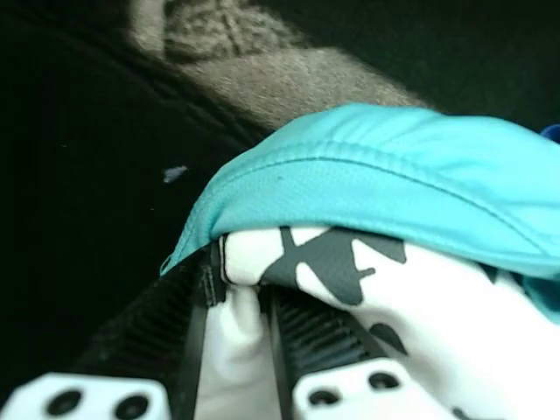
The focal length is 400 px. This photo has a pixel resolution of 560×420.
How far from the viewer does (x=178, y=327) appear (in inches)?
3.67

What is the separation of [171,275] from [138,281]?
139 millimetres

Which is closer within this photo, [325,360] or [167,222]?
[325,360]

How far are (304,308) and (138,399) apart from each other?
47 mm

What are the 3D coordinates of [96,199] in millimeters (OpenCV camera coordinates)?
(-101, -3, 234)

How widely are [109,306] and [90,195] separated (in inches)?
2.69

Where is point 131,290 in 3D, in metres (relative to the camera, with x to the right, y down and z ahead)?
(-0.083, 0.052, 0.239)

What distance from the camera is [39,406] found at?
0.220 feet

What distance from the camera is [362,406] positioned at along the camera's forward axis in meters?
0.071

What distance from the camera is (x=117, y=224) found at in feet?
0.772

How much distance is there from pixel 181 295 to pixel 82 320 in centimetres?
17.5

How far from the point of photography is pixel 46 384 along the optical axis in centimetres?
7.1

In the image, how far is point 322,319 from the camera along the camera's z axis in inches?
3.90

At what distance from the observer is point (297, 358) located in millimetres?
87

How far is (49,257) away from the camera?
0.789ft

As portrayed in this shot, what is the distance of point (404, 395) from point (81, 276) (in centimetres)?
21.8

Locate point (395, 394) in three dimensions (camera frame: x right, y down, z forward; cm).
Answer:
(2.3, 3.5, 7.3)

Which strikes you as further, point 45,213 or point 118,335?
point 45,213

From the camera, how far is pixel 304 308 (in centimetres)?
10.4

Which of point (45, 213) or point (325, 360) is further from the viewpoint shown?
point (45, 213)

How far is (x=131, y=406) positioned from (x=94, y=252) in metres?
0.186
